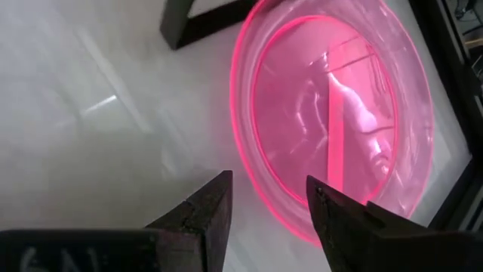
I need the gripper to get closer to the black shelf leg located at column 198, row 21. In the image, should it go down or up?
Up.
The pink plate located at column 340, row 113 is the target. Which way does the black shelf leg located at column 198, row 21 have to move in the image to reach it, right or left?
Right.
To land on the pink plate located at column 340, row 113, should the black shelf leg located at column 198, row 21 move up or down on screen?
Down.
